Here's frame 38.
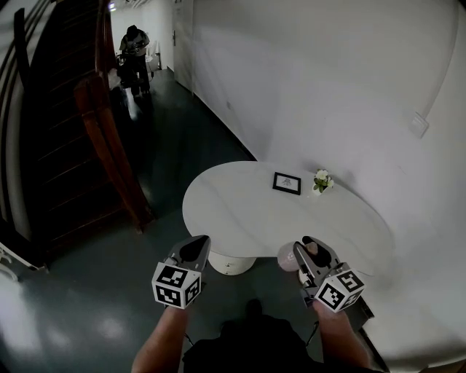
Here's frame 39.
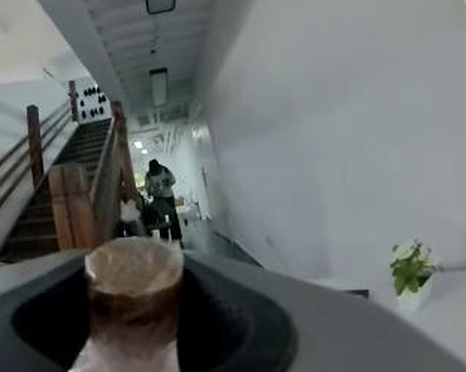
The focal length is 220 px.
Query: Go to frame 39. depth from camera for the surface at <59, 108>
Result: 3.39 m.
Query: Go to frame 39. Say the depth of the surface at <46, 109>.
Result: 2.98 m.
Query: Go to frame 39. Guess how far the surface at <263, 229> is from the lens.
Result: 2.18 m.
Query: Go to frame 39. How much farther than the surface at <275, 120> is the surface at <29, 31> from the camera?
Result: 1.43 m.
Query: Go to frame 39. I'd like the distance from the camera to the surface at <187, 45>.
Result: 2.33 m.
